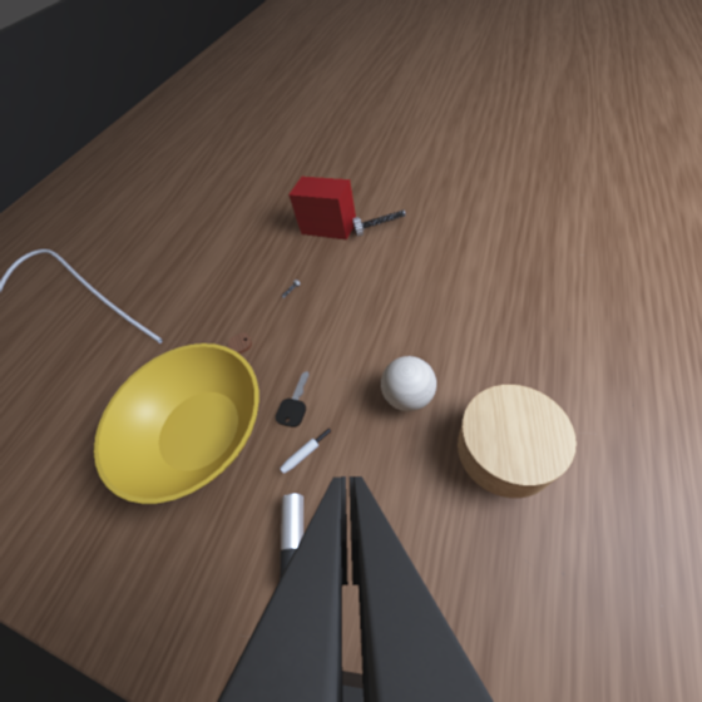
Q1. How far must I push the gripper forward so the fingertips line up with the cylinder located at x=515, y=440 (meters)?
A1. That'd be 0.083 meters.

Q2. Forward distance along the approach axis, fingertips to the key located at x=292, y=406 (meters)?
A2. Looks like 0.158 meters.

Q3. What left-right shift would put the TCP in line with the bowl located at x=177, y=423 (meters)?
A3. Around 0.136 meters to the left.

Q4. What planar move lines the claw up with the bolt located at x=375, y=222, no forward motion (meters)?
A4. You'd go 0.034 meters to the right and 0.138 meters up.

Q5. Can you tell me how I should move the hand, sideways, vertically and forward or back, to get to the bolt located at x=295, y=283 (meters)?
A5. Looks like 0.049 meters to the left, 0.073 meters up and 0.251 meters forward.

